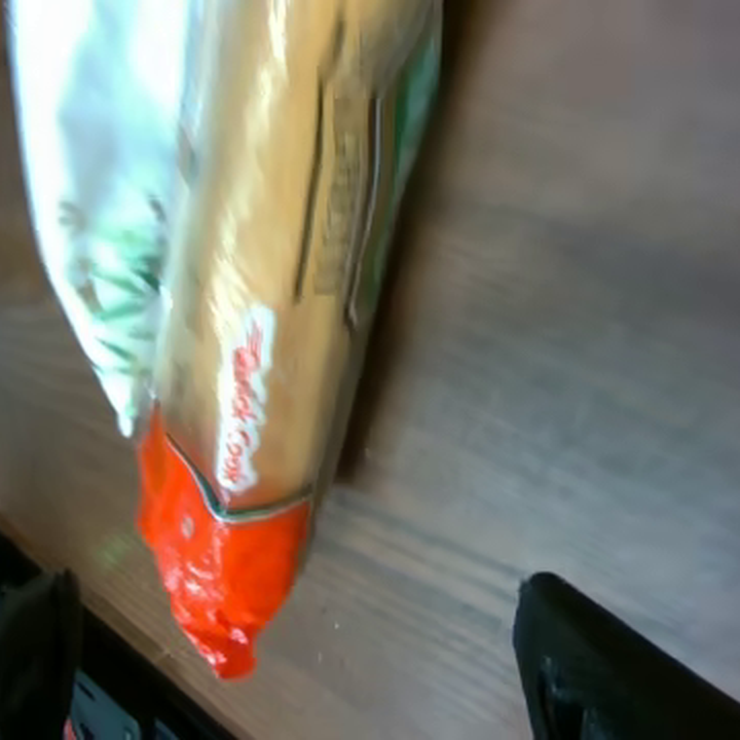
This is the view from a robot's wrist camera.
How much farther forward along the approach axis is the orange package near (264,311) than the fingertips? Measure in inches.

2.4

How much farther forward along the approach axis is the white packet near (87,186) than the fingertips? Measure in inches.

4.3

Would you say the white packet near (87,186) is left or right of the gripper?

left

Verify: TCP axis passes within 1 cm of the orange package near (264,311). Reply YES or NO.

NO

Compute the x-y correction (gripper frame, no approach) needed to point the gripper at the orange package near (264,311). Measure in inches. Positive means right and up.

(-0.3, 0.9)

